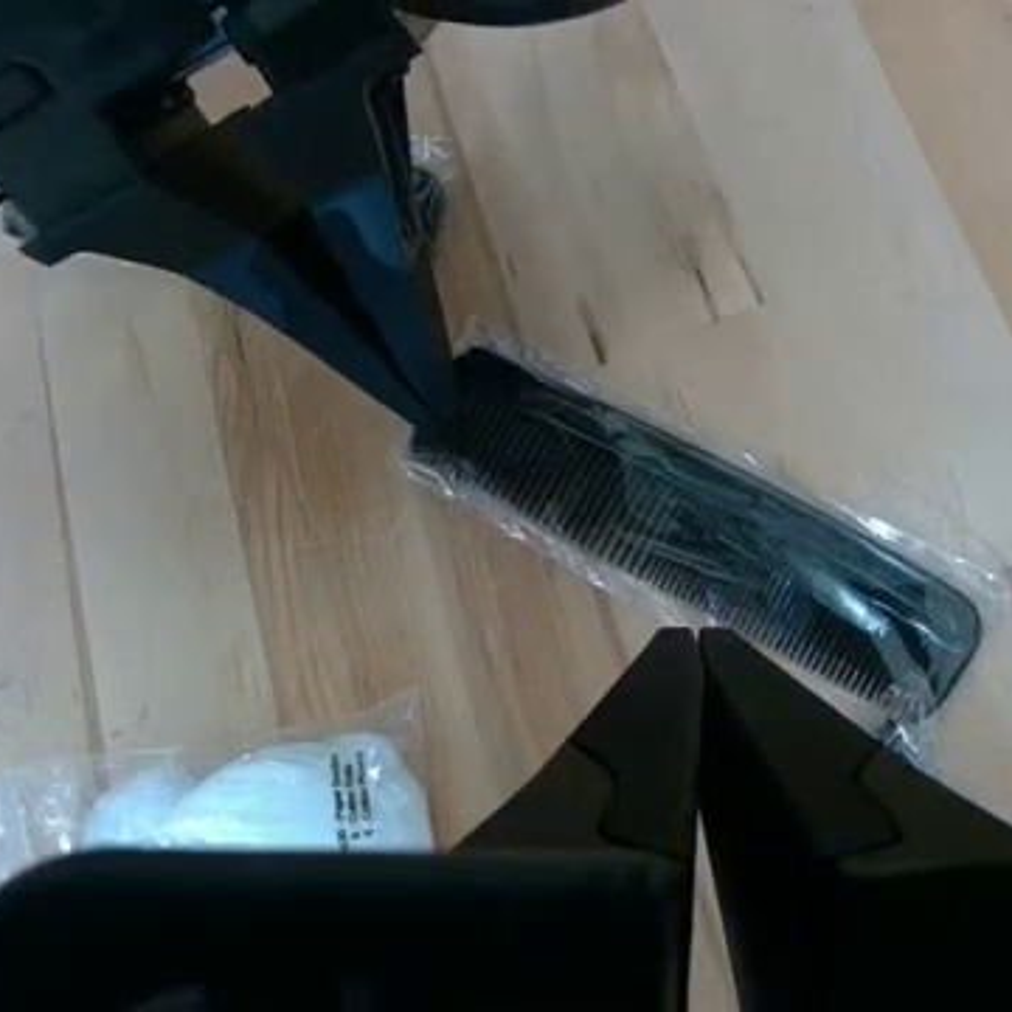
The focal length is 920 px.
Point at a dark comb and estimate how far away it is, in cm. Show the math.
Pixel: (670, 518)
Edge pixels: (667, 596), (733, 466)
Span in the image = √((733 - 667)² + (596 - 466)²) = 146 px
Physical span ≈ 3.1 cm
Distance from the camera = focal length × physical span / span in the image = 920 × 3.1 / 146 = 19.5 cm
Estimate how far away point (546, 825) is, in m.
0.061
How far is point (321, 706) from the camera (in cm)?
20.0
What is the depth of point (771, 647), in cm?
18.3
